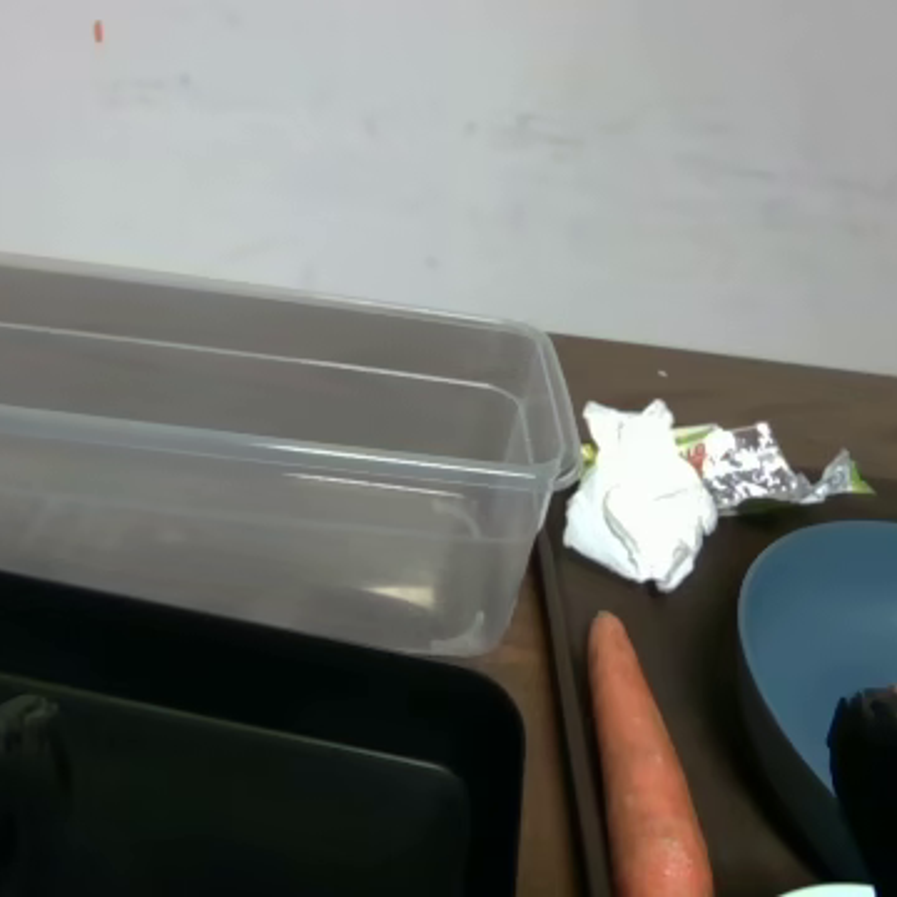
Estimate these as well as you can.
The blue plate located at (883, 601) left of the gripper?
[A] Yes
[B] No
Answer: B
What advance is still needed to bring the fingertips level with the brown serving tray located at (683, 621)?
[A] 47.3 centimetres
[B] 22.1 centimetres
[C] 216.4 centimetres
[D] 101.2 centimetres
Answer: B
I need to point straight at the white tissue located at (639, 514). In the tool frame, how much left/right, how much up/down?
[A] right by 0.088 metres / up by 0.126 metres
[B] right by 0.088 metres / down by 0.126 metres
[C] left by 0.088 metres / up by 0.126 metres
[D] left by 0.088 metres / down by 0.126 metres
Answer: B
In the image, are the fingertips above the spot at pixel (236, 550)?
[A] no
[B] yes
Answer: A
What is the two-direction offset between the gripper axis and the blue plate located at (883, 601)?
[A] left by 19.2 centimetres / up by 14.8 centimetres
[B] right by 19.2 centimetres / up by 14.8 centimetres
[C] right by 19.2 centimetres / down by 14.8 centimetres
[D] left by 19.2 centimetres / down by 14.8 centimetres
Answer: C
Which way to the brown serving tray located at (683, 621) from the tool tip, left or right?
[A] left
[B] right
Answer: B
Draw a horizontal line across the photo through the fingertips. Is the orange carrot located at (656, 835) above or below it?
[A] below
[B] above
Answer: A
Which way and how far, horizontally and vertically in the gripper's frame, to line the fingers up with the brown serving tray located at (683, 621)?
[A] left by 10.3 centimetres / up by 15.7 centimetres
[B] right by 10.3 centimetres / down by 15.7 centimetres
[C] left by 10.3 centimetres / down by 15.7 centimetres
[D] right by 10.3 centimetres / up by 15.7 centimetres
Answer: B
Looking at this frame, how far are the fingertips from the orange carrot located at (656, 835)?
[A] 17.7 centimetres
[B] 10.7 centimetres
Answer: A
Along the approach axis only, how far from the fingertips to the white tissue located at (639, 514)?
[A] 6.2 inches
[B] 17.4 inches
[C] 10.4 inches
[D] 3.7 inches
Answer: C
